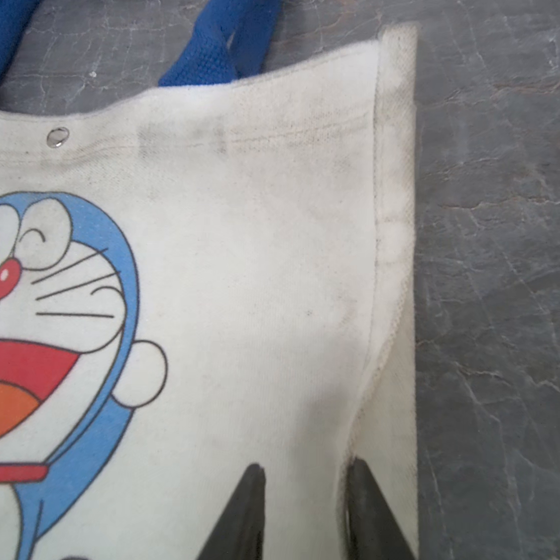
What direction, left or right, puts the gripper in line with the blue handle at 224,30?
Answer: left
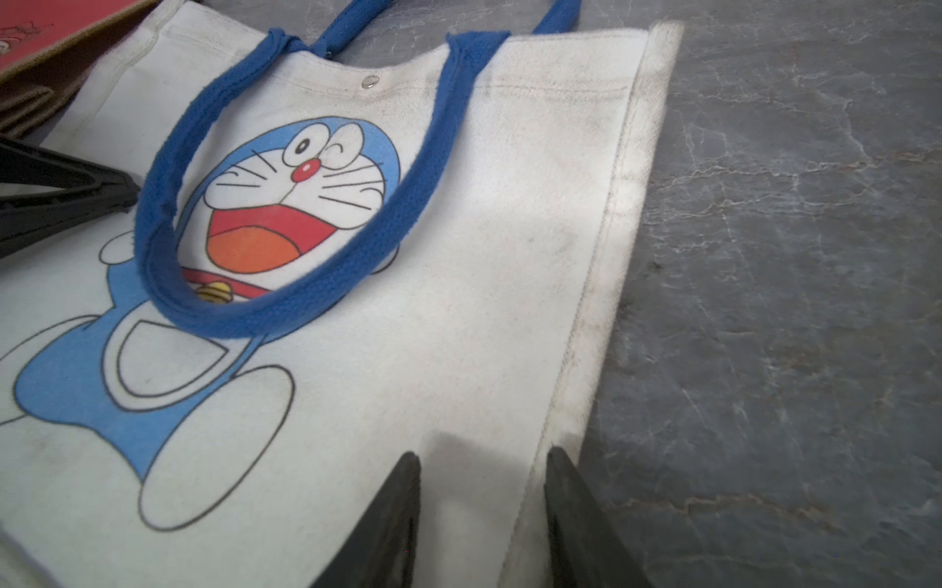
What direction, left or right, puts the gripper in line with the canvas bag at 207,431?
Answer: left
